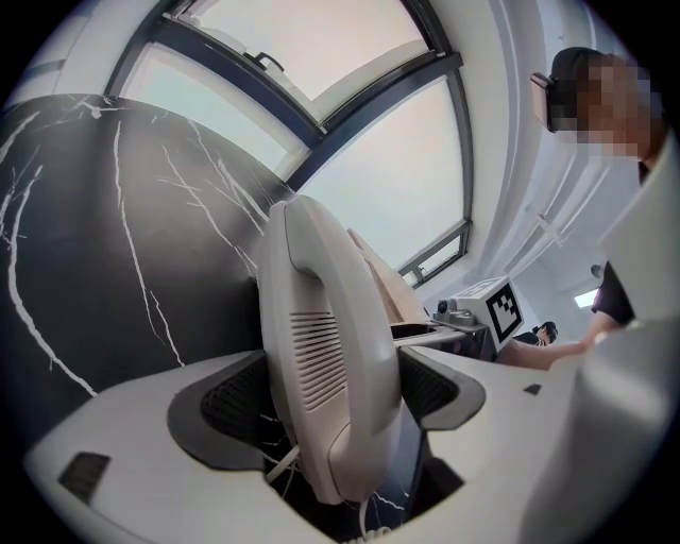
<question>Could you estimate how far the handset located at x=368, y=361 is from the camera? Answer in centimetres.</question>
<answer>From the lens, the handset located at x=368, y=361 is about 8.1 cm away.</answer>
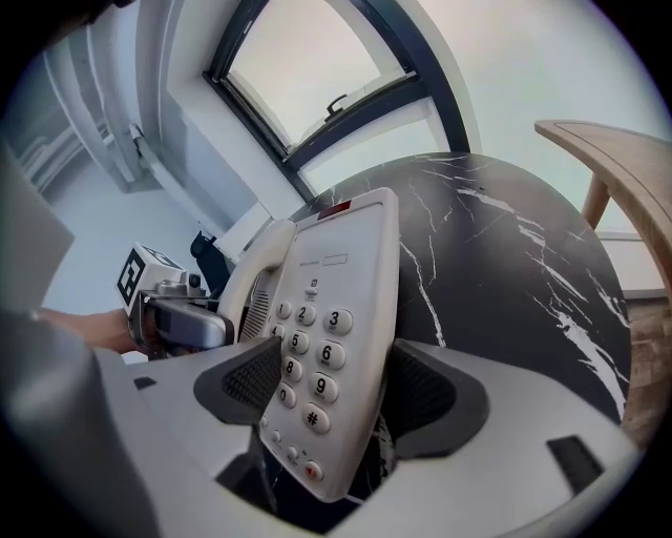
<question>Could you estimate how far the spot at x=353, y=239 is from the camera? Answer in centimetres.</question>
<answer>From the lens, the spot at x=353, y=239 is about 10.0 cm away.</answer>
